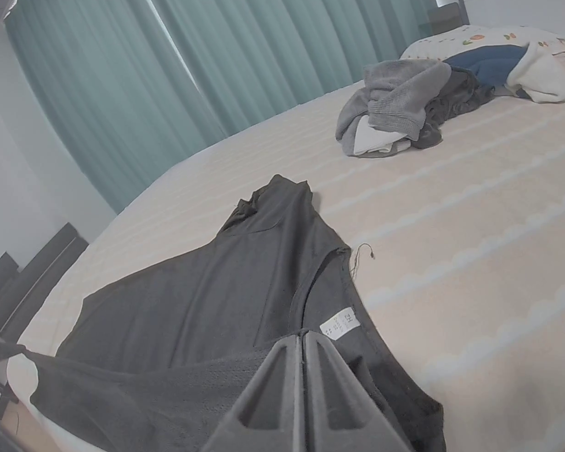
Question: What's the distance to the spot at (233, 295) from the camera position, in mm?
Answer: 273 millimeters

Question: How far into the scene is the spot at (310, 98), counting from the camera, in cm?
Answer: 143.5 centimeters

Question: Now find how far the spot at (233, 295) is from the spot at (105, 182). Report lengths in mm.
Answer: 2605 millimeters

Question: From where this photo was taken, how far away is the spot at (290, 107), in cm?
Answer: 149.0 centimeters

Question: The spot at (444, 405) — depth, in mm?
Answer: 109 millimeters

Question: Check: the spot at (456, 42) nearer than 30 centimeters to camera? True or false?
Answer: false

